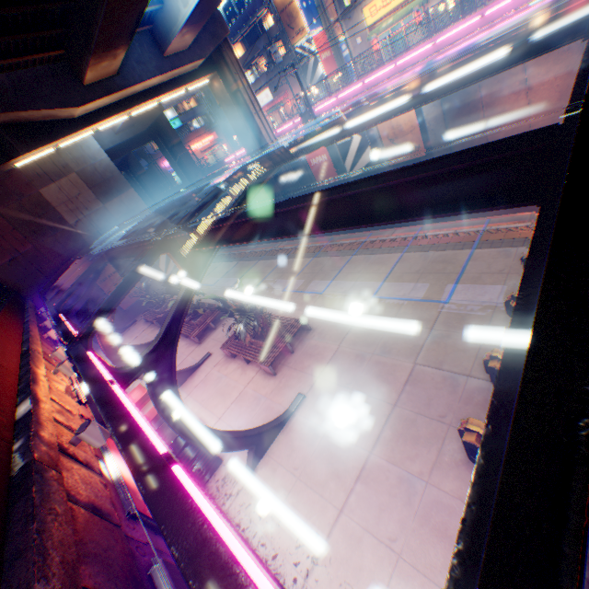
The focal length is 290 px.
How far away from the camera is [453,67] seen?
4102mm

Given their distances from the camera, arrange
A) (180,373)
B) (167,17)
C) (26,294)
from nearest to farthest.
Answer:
(180,373) → (167,17) → (26,294)

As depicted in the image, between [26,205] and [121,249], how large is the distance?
62.4 feet

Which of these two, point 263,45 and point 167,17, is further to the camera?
point 263,45

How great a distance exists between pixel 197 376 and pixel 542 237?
15.1m

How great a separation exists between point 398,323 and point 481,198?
8.90m

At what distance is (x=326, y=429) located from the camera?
888 centimetres

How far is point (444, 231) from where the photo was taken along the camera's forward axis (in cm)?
1401

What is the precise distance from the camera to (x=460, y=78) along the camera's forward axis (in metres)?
4.20

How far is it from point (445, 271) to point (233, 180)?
29.1ft

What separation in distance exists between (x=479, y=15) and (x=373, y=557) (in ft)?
72.9

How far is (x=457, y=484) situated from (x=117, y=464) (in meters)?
6.75

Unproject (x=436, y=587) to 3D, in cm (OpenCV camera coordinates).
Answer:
(257, 530, 533)

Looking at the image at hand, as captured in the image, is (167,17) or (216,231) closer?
(216,231)

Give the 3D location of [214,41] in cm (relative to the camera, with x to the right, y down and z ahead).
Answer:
(-555, -1760, 2052)

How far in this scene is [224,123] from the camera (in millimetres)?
62125

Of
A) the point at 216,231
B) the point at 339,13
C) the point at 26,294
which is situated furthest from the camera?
the point at 339,13

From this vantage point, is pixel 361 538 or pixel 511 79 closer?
pixel 361 538

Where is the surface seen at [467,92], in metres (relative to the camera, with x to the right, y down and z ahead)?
(9.66, -11.31, 16.48)

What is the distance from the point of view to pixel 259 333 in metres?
12.3

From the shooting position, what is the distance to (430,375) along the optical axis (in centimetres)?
859

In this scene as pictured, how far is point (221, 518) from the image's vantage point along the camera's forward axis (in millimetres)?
2064

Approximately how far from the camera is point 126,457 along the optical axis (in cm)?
245
